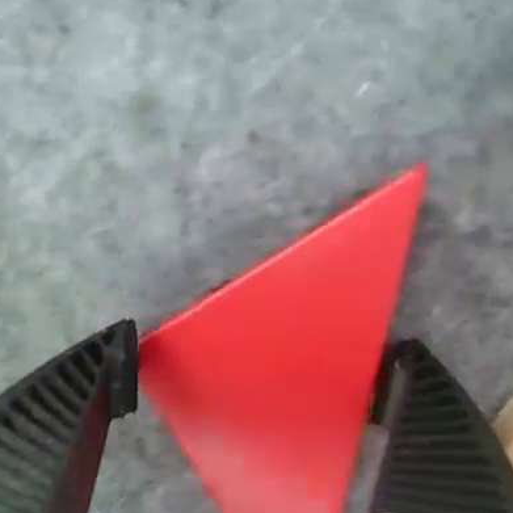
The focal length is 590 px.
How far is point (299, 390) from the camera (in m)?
0.112
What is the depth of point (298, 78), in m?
0.112
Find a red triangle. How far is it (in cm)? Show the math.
Position in the image: (257, 377)
Edges: (170, 320), (374, 371)
Size in the image = sqrt((374 - 170)**2 + (371 - 320)**2) = 210 px
Real size ~ 3.9 cm
Distance from the camera = focal length * real size / size in the image = 590 * 3.9 / 210 = 11.0 cm
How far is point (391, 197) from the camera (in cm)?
10.2
